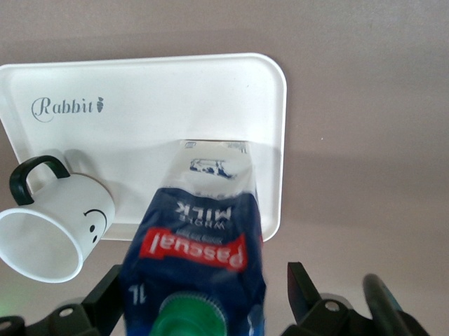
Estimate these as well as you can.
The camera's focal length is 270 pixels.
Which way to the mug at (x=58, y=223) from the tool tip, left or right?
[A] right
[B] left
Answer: B
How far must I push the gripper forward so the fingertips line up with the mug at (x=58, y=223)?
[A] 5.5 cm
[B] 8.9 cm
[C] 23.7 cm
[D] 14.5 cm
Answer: B
